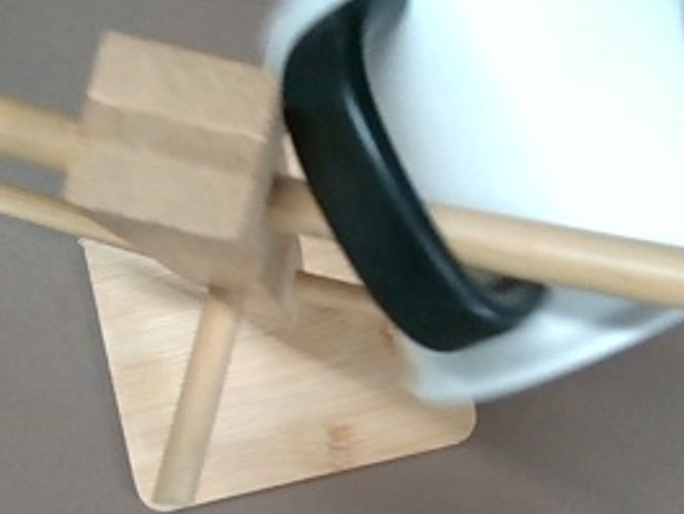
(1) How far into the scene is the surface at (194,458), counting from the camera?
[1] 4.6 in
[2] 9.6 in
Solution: 2
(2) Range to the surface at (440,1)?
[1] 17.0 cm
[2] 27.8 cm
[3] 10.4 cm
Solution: 1
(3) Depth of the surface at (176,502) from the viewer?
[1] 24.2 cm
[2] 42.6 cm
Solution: 1
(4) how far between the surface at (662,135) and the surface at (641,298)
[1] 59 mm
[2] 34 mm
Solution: 2
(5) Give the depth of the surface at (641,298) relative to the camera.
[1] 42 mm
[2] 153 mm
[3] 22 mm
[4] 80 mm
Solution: 2
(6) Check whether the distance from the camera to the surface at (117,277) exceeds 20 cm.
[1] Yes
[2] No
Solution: 1
